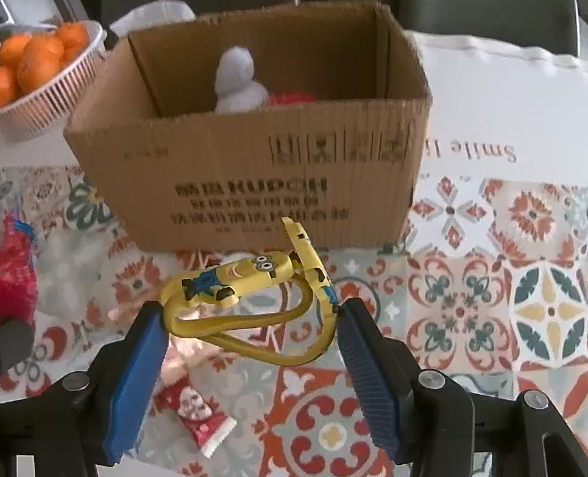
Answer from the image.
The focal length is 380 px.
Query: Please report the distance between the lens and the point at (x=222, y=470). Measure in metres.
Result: Around 0.233 m.
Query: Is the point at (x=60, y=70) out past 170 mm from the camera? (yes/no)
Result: Yes
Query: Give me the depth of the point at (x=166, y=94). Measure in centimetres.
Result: Roughly 34.2 cm.
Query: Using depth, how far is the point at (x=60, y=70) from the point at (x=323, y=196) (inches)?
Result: Approximately 17.4 in.
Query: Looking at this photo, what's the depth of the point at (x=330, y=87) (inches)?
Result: About 13.3 in from the camera.
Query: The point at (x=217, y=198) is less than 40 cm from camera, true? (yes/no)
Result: Yes
